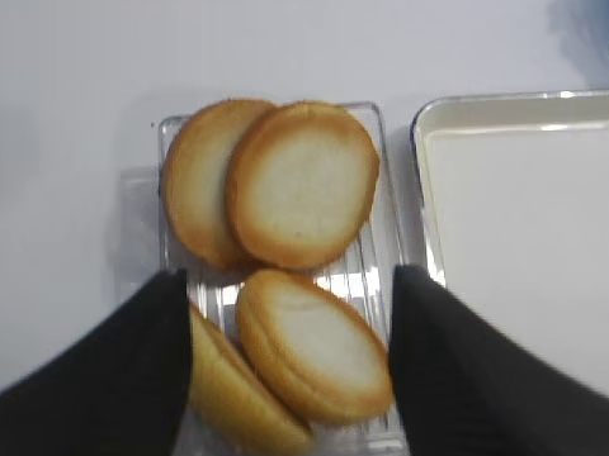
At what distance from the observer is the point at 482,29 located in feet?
1.473

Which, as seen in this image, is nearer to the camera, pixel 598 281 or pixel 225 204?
pixel 225 204

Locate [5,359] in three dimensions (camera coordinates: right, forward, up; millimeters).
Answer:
(-172, 359, -75)

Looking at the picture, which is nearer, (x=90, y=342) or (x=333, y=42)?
(x=90, y=342)

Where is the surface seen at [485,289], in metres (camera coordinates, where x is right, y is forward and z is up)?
(0.110, 0.386, -0.037)

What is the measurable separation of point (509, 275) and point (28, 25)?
0.368m

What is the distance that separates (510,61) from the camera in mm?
441

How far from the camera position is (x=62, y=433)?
0.214ft

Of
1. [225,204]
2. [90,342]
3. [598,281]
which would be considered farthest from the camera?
[598,281]

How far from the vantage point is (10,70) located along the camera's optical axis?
42.0 cm

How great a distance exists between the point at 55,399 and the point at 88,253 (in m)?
0.324

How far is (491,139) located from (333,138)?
0.432 feet

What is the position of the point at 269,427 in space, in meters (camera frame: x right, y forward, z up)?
(-0.015, 0.271, -0.085)

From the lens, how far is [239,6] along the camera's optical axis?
0.446 meters

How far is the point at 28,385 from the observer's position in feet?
0.256

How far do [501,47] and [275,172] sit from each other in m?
0.214

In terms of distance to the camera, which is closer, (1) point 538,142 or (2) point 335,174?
(2) point 335,174

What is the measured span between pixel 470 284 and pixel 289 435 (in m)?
0.165

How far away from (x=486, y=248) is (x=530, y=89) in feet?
0.409

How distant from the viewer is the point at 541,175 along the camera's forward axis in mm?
414

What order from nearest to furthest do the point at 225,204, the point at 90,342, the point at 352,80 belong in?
the point at 90,342 → the point at 225,204 → the point at 352,80

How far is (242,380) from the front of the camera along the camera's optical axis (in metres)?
0.267

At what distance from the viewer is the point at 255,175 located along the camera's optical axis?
332mm
